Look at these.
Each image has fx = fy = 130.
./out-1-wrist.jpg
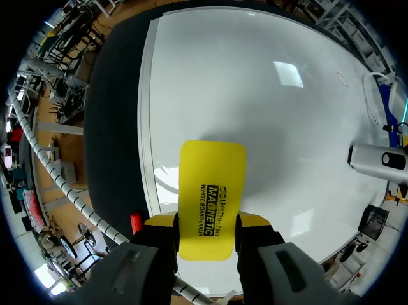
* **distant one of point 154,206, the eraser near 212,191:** Point 154,206.
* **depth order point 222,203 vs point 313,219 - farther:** Point 313,219.
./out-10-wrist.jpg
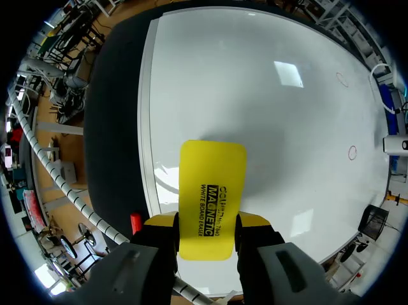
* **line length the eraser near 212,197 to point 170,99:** 12 cm.
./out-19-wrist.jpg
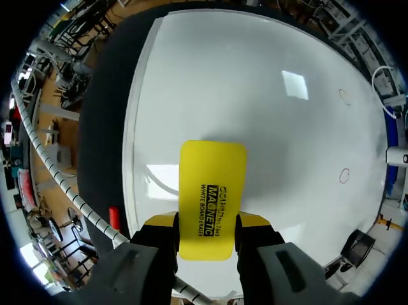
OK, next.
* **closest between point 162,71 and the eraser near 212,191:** The eraser near 212,191.
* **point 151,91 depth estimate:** 15 cm.
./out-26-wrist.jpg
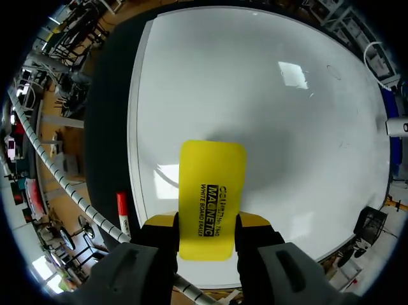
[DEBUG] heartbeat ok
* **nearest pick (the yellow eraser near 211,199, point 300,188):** The yellow eraser near 211,199.
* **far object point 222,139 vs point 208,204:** Point 222,139.
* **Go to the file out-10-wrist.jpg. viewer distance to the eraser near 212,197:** 9 cm.
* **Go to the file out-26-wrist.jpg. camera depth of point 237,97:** 16 cm.
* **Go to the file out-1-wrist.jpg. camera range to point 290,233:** 15 cm.
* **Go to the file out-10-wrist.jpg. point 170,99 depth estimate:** 15 cm.
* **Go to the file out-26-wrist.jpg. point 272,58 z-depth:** 15 cm.
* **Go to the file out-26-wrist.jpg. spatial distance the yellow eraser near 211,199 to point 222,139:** 9 cm.
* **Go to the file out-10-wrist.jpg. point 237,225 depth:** 9 cm.
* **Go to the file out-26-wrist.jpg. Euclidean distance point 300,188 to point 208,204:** 15 cm.
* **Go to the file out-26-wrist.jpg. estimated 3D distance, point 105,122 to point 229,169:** 21 cm.
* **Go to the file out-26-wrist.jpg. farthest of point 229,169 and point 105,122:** Point 105,122.
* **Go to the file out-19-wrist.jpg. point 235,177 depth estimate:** 9 cm.
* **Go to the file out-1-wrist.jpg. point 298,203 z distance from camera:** 15 cm.
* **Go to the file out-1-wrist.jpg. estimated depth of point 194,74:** 15 cm.
